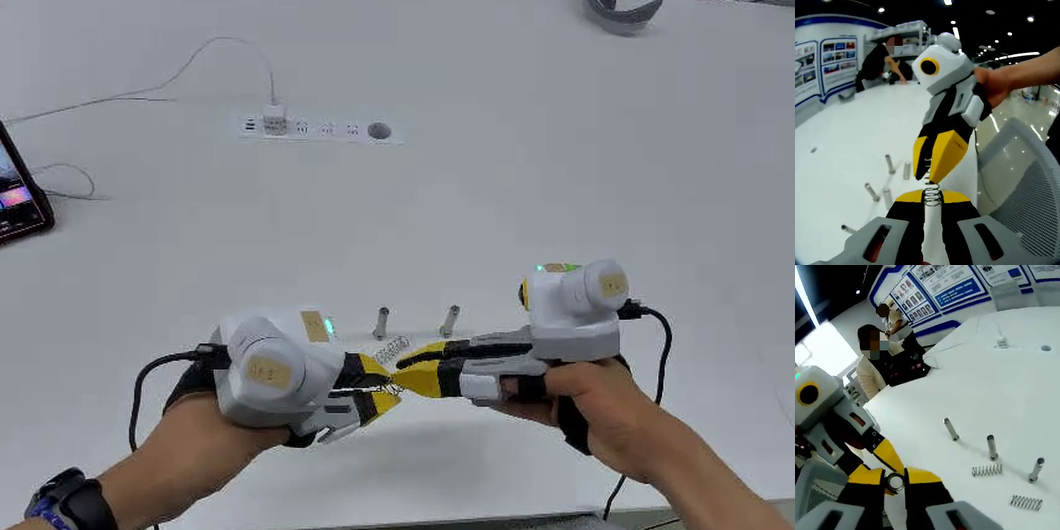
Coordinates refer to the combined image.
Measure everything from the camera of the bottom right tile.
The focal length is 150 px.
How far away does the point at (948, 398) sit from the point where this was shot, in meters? About 0.413 meters.
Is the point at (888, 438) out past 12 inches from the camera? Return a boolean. True
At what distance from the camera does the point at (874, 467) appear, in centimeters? About 32.5 centimeters.
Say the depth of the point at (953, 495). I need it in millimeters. About 195 millimeters.
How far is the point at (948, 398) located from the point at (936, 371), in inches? About 8.3 inches.
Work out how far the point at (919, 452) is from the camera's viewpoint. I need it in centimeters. About 30.5 centimeters.
